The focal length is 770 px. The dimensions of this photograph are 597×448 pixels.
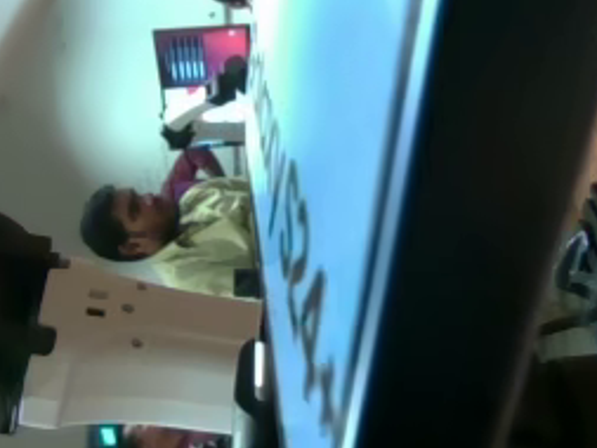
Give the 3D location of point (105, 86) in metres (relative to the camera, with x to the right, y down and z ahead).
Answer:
(-0.962, -0.686, 3.776)

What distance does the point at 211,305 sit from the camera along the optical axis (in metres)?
0.35

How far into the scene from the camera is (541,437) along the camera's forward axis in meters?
0.37

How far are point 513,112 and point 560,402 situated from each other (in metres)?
0.38

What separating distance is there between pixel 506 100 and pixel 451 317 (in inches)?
0.40

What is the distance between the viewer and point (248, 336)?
348 millimetres

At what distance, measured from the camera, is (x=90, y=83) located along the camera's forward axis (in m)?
3.78

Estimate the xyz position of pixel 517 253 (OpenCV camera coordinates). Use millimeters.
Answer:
(10, 1, 34)

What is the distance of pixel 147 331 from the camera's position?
0.33m

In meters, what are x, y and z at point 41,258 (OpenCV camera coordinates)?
(-0.115, 0.015, 0.340)

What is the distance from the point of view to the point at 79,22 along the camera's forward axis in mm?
3676

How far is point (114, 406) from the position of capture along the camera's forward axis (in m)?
0.32

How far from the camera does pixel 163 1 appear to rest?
360.0 centimetres

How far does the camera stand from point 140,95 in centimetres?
377.9
